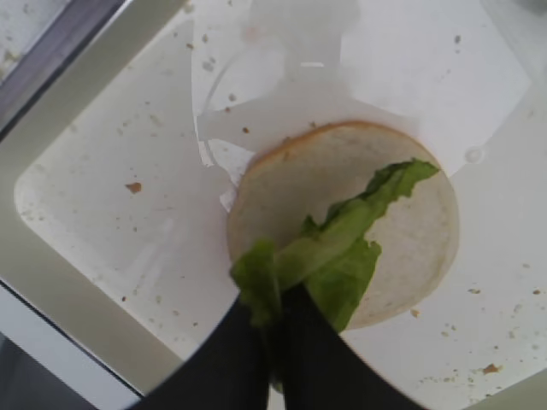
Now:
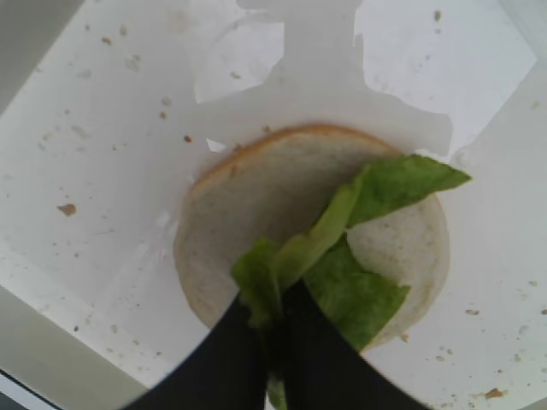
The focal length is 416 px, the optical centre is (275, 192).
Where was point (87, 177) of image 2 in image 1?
[156, 159]
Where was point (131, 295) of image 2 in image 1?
[178, 267]
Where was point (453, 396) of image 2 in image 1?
[455, 371]
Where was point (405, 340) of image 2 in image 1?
[415, 316]
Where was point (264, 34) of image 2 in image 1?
[318, 46]
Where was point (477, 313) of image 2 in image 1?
[478, 291]
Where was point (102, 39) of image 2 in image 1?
[187, 45]
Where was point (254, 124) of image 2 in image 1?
[302, 119]
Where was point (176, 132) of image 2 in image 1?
[237, 124]
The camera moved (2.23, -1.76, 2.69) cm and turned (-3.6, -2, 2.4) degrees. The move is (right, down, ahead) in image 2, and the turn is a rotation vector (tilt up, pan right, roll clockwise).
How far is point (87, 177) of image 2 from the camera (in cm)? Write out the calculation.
In image 1: (156, 159)
Lens distortion: small
Corrected for the turn = (156, 159) rotated by (3.6, 2, -2.4) degrees = (169, 138)
Disparity in x = 169 - 87 = 82 px
Pixels from centre = 169 - 275 = -106 px
Depth = (focal length · move right - pixels from centre · move ahead) / disparity = (416 · 2.23 - (-106) · 2.69) / 82 = (927.68 - (-285.14)) / 82 = 1212.82 / 82 = 14.8 cm
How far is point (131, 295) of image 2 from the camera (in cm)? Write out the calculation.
In image 1: (178, 267)
Lens distortion: small
Corrected for the turn = (178, 267) rotated by (3.6, 2, -2.4) degrees = (197, 243)
Disparity in x = 197 - 131 = 66 px
Pixels from centre = 197 - 275 = -78 px
Depth = (focal length · move right - pixels from centre · move ahead) / disparity = (416 · 2.23 - (-78) · 2.69) / 66 = (927.68 - (-209.82)) / 66 = 1137.5 / 66 = 17.2 cm
